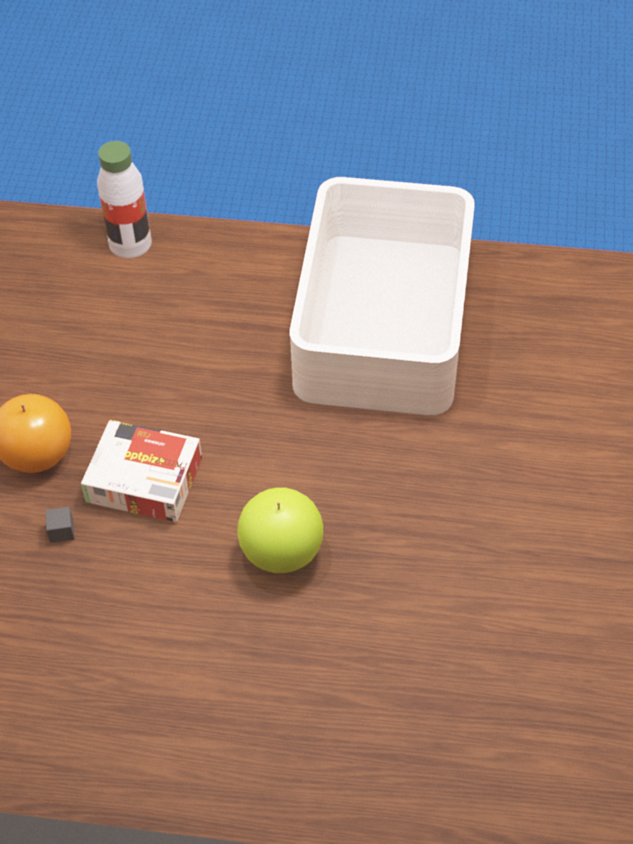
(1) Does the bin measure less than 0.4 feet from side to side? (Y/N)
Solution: N
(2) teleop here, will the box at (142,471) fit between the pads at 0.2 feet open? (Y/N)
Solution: N
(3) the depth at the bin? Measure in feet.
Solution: approx. 4.5 feet
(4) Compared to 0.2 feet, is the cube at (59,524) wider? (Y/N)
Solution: N
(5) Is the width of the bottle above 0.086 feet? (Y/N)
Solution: Y
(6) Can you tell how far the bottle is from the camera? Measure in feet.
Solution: approx. 4.4 feet
